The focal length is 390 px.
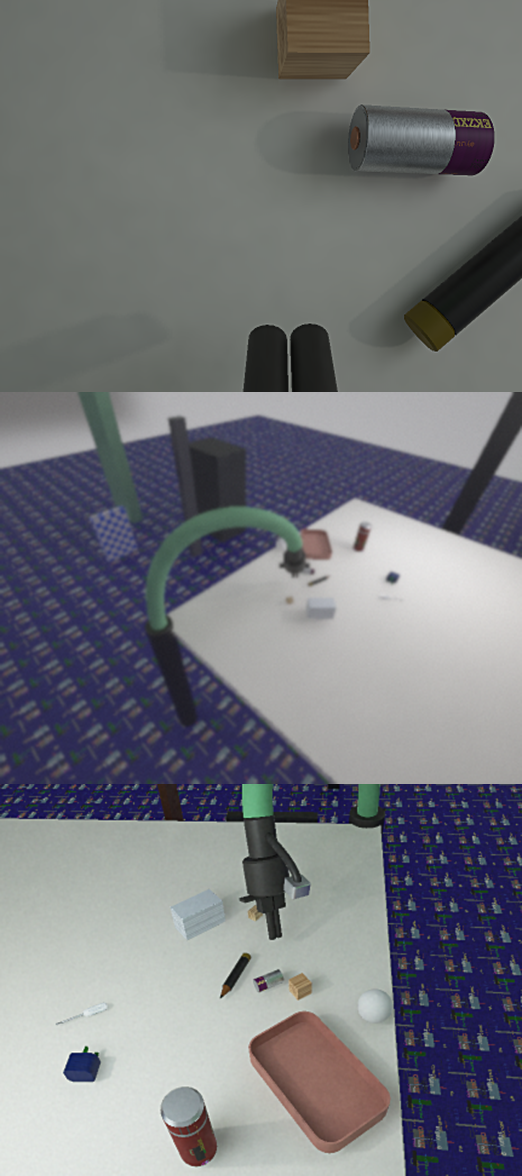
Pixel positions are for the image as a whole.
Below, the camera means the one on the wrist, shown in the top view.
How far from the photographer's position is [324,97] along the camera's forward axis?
0.541 feet

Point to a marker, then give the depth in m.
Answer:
[504,262], 0.151 m

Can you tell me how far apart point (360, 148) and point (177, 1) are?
0.312 feet

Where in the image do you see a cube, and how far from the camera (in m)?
(322, 22), 0.135 m

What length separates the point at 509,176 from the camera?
0.557 feet

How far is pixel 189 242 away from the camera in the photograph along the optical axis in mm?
160

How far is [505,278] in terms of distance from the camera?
5.89 inches

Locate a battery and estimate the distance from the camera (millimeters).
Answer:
(420, 140), 141 millimeters

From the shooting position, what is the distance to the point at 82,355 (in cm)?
15.7

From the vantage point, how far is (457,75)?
16.9 centimetres

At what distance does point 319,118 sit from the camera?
0.165m

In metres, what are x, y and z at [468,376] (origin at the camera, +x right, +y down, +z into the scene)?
(0.094, 0.082, 0.167)

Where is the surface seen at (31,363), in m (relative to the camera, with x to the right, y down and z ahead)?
(-0.091, 0.067, 0.156)

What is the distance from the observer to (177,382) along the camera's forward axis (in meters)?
0.159
